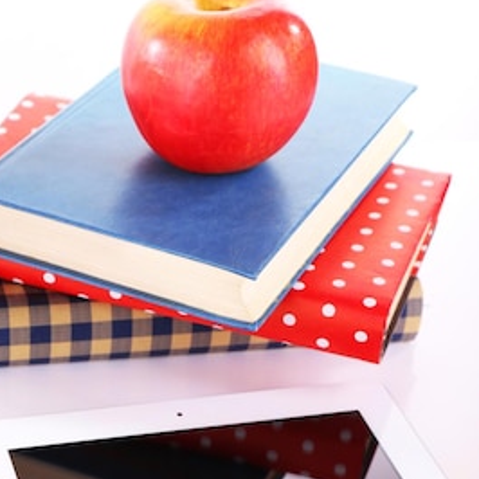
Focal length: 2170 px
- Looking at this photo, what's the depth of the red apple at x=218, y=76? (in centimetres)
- About 90.1 cm
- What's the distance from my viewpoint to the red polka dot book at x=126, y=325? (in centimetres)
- About 93.0 cm
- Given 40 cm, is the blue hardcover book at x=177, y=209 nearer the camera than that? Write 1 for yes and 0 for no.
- 0
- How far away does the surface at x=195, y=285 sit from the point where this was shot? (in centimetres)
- About 87.8 cm
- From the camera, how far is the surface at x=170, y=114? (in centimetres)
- About 91.3 cm
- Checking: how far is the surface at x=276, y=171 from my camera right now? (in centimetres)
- About 94.1 cm
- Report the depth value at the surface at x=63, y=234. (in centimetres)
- About 89.6 cm
